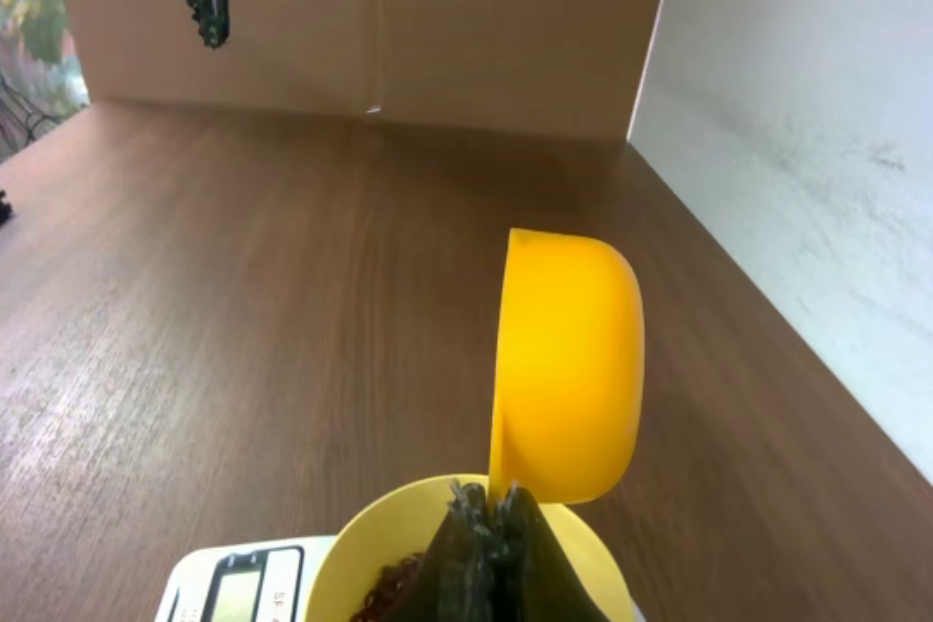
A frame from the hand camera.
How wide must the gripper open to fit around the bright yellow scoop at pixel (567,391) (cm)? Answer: Probably around 3.0 centimetres.
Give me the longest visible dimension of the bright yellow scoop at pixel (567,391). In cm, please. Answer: Probably 5.5 centimetres.
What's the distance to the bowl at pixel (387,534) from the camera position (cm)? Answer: 24.0 centimetres.
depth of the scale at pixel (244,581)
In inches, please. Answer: It's 10.3 inches away.
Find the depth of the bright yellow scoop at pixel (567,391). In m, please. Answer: Close to 0.107 metres.
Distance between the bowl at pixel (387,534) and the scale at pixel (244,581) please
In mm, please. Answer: Around 82 millimetres, point to point.
